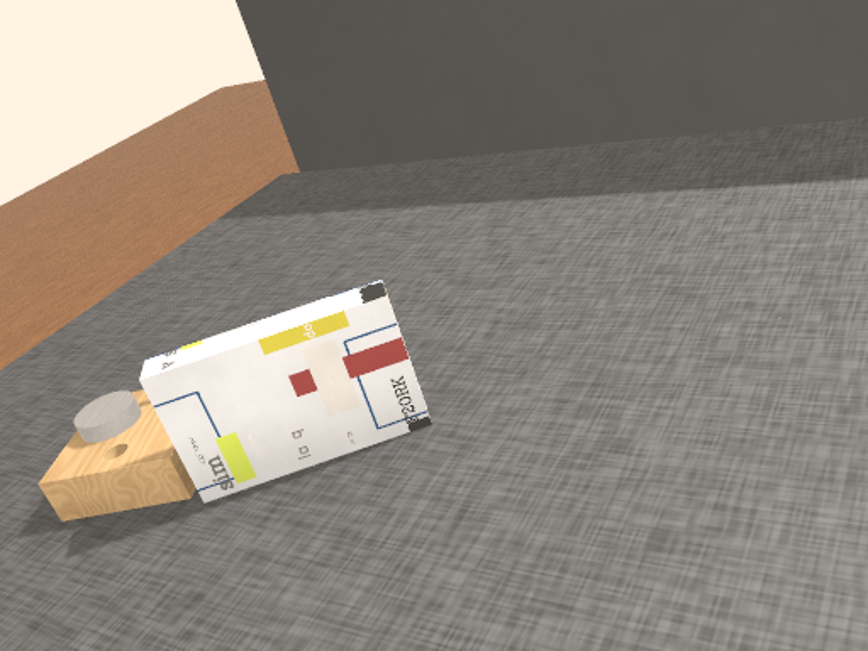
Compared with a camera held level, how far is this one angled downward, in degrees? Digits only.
27

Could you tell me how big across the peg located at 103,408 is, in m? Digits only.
0.037

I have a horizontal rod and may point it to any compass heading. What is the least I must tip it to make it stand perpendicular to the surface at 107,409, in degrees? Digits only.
89

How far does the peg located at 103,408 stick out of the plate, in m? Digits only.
0.011

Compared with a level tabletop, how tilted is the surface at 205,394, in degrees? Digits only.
90

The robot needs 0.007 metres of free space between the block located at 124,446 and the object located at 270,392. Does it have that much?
no

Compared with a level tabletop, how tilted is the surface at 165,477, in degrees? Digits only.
90

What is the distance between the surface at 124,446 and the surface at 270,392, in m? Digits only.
0.109

